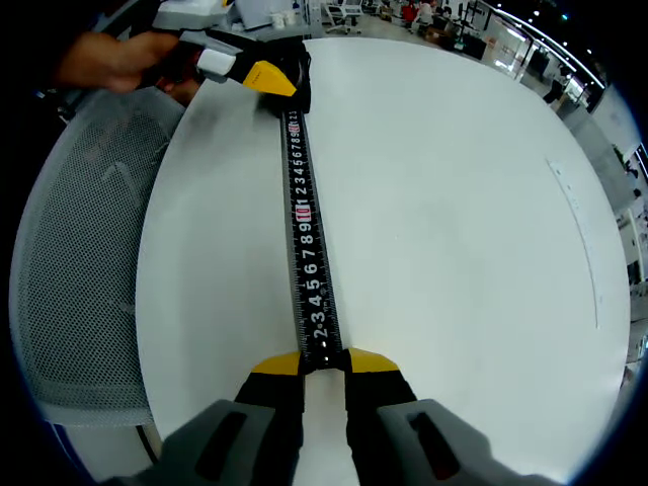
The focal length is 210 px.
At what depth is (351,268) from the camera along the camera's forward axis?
0.146 metres

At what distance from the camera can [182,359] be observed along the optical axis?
4.86 inches

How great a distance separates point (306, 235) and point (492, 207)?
18.0 centimetres

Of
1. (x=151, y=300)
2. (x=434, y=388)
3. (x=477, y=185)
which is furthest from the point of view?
(x=477, y=185)

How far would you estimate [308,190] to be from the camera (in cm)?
15.4

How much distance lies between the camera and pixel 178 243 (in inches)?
6.11

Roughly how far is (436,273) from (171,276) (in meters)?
0.213

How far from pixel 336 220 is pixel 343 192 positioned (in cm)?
2.5

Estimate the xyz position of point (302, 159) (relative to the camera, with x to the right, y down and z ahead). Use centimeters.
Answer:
(-2.1, -7.6, 16.7)

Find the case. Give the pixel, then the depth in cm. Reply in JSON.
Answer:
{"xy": [288, 74], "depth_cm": 15.4}

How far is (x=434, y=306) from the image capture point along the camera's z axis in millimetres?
135

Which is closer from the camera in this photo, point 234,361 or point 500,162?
point 234,361

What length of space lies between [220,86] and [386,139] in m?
0.305

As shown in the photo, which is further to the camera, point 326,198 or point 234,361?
point 326,198

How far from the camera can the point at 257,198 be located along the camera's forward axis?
16.6 cm

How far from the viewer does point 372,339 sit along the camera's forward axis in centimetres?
13.0

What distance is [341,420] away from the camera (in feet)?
0.364

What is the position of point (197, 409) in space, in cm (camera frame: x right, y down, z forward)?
(-10.2, 12.5, 11.0)
